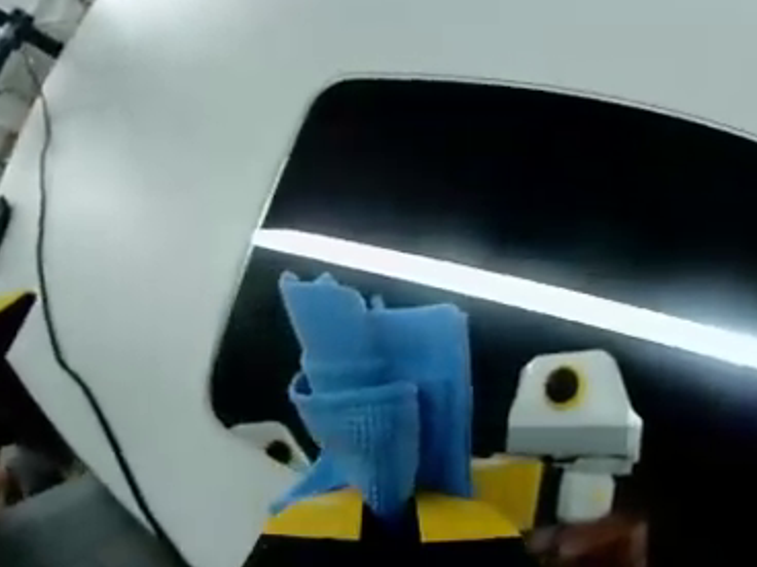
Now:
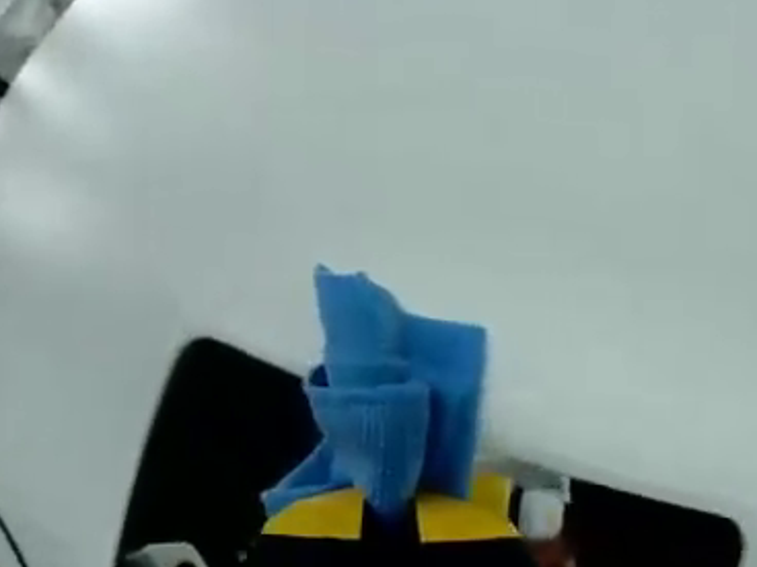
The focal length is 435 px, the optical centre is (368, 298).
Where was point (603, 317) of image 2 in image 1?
[672, 30]
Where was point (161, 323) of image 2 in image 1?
[287, 97]
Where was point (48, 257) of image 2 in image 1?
[150, 107]
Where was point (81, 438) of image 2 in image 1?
[190, 229]
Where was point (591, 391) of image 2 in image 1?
[681, 73]
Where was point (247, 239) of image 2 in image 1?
[368, 21]
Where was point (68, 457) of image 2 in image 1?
[173, 256]
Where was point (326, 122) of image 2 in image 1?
out of view
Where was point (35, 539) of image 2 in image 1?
[119, 375]
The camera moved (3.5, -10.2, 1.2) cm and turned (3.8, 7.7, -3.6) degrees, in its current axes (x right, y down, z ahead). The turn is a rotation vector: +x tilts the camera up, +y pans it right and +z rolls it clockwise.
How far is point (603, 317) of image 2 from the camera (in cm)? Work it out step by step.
Same point in image 1: (672, 30)
Lens distortion: too large to triangulate
Estimated depth: about 13.3 cm
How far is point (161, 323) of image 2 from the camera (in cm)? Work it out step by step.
Same point in image 1: (287, 97)
Lens distortion: too large to triangulate
Estimated depth: about 18.5 cm
